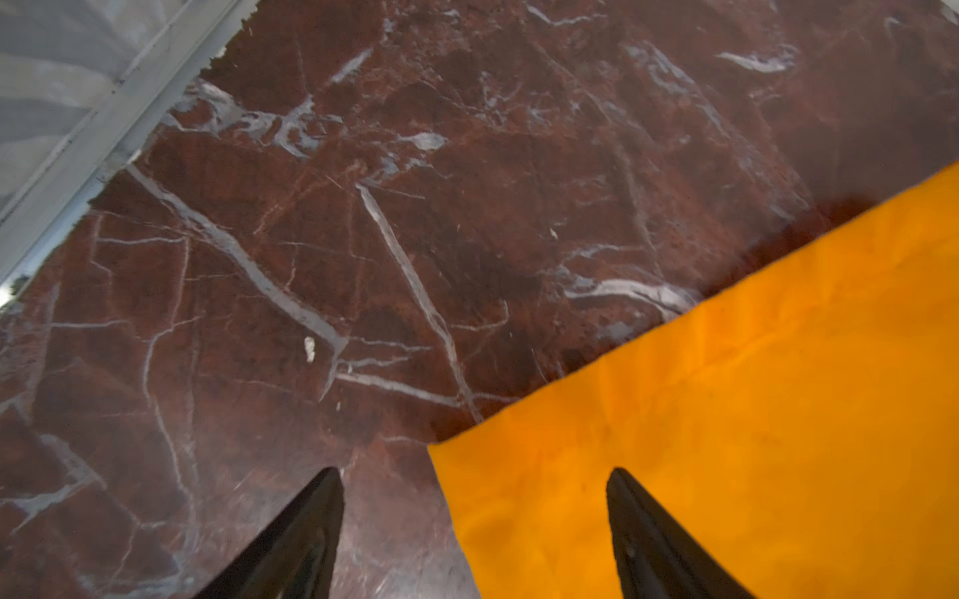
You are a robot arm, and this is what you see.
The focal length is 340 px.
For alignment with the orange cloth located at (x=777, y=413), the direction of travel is right.
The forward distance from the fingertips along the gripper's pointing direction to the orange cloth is 34 mm.
